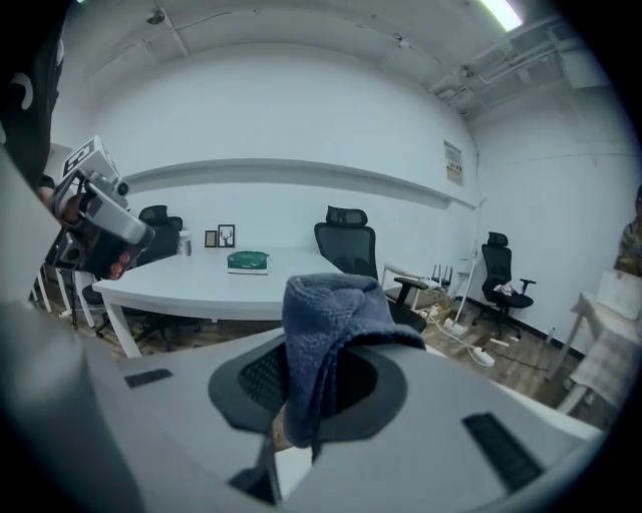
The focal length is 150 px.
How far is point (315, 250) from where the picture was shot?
1272mm

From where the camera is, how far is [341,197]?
1.319 metres

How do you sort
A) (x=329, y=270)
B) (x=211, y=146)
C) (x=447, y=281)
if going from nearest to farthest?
(x=329, y=270), (x=211, y=146), (x=447, y=281)

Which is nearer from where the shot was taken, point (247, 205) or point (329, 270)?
point (329, 270)

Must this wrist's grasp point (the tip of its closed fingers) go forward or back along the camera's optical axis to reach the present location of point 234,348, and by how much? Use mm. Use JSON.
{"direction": "back", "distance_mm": 33}

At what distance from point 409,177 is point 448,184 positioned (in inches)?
26.74

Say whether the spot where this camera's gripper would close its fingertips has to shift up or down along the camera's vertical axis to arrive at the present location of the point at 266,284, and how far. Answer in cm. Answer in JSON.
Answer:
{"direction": "down", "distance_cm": 3.5}

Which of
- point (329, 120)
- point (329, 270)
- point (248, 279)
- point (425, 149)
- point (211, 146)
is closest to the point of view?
point (248, 279)

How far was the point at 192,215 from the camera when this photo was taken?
1096mm

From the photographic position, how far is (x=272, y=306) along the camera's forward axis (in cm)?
35.7

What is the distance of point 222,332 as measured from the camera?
1.203 m

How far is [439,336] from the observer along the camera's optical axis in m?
1.129

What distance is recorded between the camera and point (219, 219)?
1.155 meters

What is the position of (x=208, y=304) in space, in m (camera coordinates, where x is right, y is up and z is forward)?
(-0.267, -0.120, 0.328)

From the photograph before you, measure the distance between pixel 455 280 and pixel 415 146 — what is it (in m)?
1.828

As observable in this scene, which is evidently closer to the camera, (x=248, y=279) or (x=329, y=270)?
(x=248, y=279)

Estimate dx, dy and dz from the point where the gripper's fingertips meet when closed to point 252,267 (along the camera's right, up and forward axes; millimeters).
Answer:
(-223, 14, 432)

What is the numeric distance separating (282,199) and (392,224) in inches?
44.10

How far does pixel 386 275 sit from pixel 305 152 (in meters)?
1.238

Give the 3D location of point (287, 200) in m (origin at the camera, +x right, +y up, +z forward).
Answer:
(-0.231, 0.477, 1.243)

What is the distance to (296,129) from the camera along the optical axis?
3.285 ft

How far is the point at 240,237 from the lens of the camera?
1223mm

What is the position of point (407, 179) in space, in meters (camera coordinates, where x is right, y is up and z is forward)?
(0.905, 0.747, 1.249)

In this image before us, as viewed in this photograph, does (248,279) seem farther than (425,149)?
No

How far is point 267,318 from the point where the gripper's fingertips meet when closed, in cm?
31.8

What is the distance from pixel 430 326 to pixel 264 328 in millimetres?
1674

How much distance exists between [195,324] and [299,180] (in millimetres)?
1727
